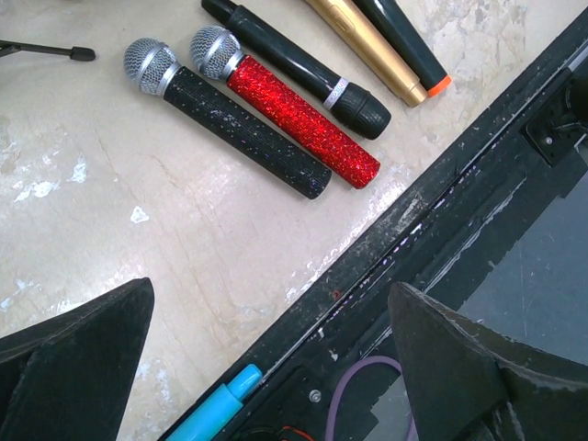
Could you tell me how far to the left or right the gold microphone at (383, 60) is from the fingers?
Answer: right 114 millimeters
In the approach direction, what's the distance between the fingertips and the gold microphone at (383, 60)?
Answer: 357 millimeters
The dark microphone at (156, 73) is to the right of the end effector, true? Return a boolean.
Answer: false
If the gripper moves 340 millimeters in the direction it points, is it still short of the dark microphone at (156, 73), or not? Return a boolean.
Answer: false
